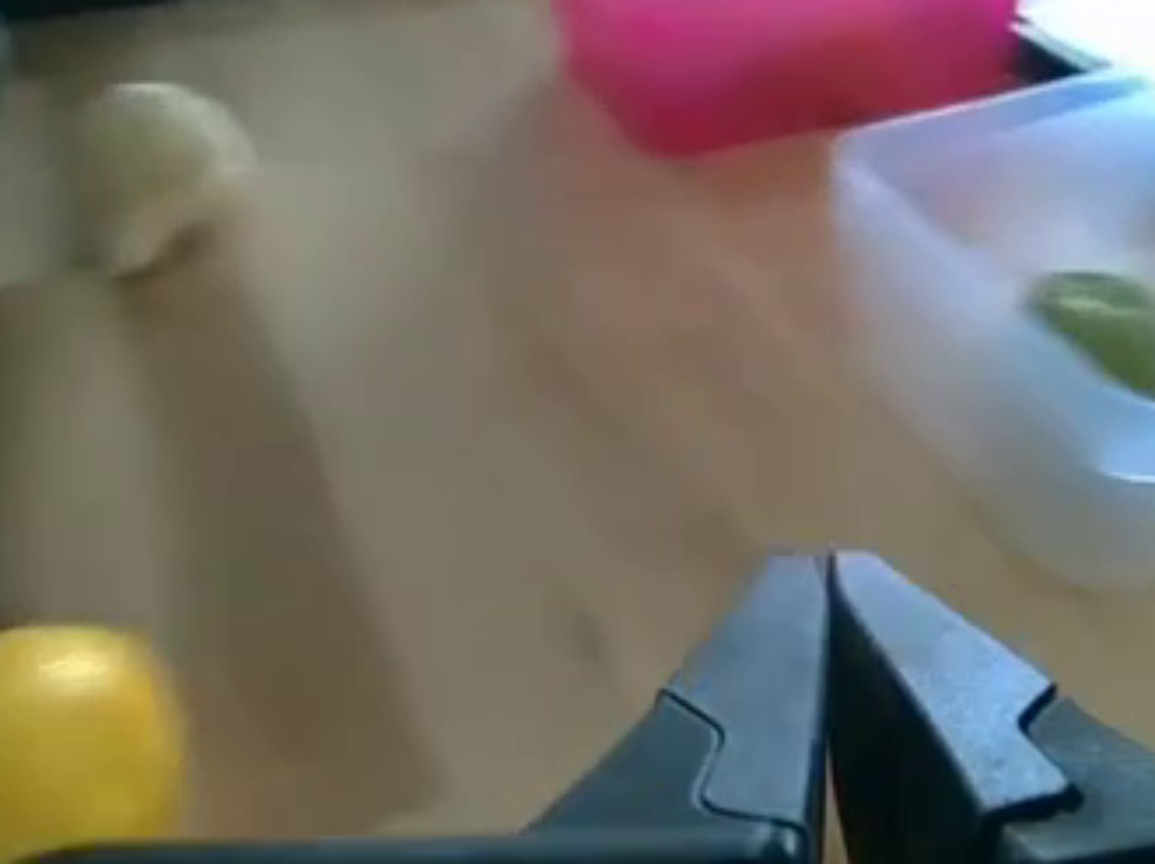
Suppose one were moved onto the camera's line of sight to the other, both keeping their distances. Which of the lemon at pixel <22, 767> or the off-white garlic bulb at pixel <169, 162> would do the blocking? The lemon
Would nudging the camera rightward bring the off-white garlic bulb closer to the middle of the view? No
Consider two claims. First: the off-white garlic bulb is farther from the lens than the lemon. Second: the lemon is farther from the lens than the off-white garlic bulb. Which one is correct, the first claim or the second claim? The first claim
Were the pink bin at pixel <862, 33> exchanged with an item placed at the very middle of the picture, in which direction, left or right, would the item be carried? Right
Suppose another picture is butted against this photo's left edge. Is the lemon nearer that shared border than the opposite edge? Yes
